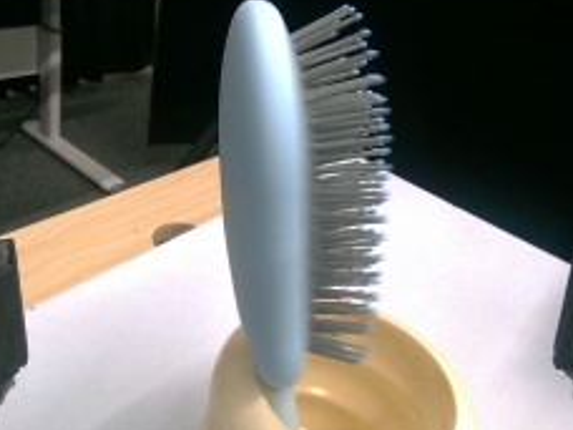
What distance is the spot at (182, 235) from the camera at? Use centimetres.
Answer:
42.1 cm.
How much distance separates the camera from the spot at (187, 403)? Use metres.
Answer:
0.295 m.
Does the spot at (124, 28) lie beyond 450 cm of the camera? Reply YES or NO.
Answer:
NO.
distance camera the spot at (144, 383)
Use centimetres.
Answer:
29.9 cm.
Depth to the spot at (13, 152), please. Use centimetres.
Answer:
166.3 cm.
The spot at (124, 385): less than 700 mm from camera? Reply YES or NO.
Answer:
YES.
